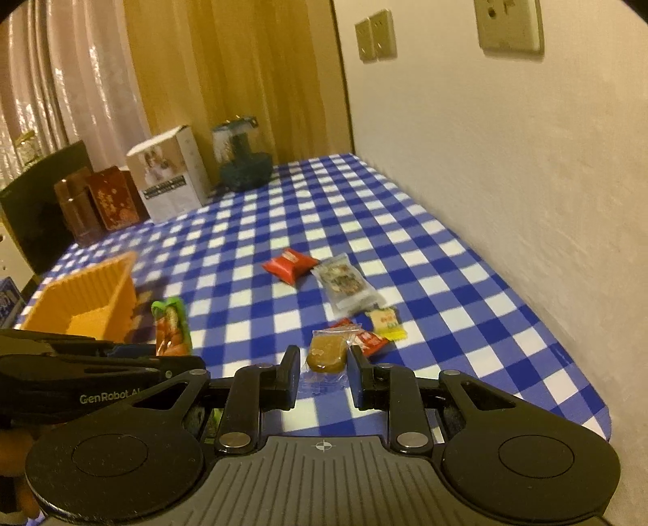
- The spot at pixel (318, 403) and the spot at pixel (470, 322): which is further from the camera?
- The spot at pixel (470, 322).
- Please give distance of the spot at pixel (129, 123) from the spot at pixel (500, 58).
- 66.7 inches.
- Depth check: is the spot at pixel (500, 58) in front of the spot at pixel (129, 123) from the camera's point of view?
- Yes.
